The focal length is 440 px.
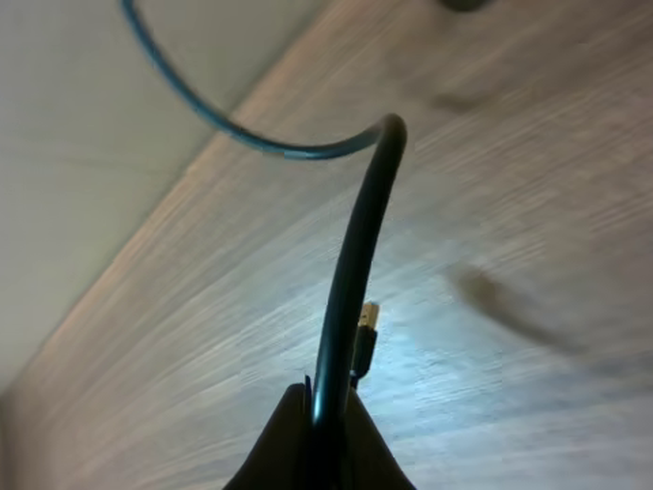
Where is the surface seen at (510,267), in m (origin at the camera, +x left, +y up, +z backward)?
(-0.076, -0.009, -0.183)

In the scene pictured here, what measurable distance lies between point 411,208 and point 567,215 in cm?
6.9

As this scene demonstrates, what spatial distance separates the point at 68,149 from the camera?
30.0 cm

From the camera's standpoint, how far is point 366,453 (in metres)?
0.064

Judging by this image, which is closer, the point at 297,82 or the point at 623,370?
the point at 623,370

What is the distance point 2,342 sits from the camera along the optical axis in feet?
1.902

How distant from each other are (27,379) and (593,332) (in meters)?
0.806

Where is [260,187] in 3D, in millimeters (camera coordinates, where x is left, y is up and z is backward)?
(43, 38, -291)

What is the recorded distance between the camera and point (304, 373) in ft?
0.876

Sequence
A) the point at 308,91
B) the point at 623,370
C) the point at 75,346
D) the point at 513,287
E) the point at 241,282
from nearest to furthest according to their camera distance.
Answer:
1. the point at 623,370
2. the point at 513,287
3. the point at 308,91
4. the point at 241,282
5. the point at 75,346

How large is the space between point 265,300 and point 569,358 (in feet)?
0.591

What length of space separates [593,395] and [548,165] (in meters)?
0.088

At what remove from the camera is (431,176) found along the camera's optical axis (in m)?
0.207

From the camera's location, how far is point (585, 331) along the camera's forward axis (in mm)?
165

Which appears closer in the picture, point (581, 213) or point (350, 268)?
point (350, 268)

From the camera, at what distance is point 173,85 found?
0.272 metres

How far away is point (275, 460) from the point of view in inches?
2.43

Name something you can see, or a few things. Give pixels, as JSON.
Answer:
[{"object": "strand", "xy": [348, 272]}, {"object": "small plug", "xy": [366, 317]}]
